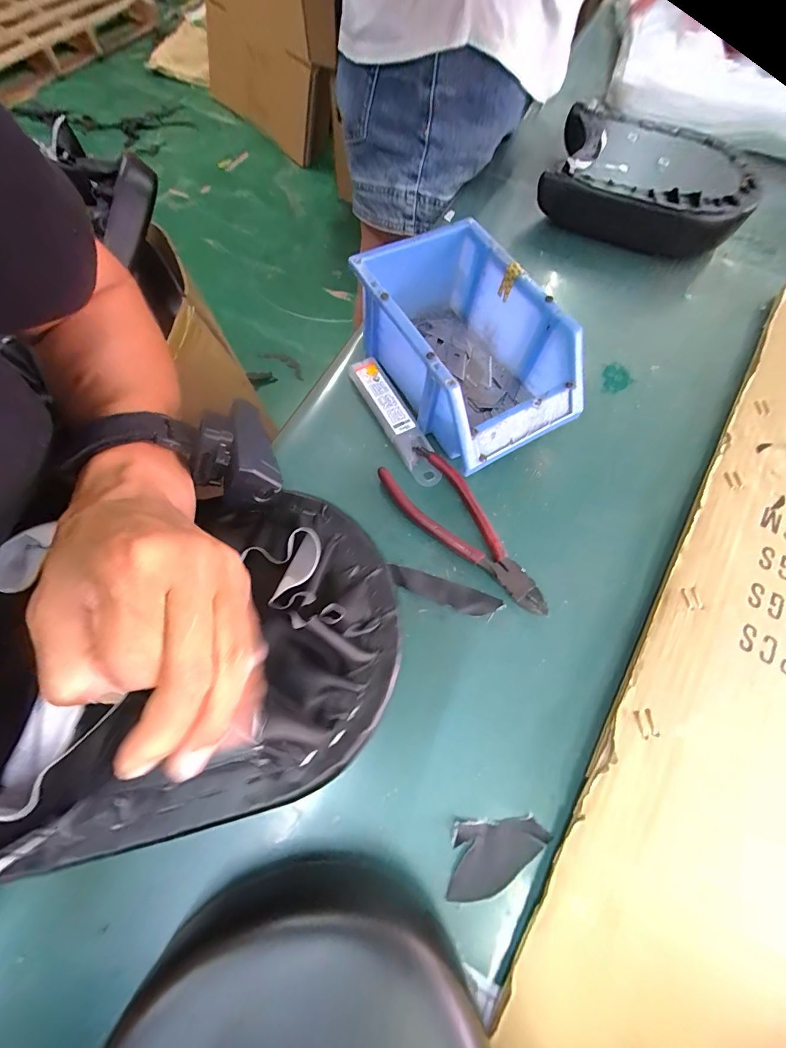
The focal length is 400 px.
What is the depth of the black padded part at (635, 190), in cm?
44.3
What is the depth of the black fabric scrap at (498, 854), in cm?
22.7
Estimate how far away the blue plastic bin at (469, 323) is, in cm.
32.1
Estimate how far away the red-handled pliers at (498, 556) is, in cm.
29.8
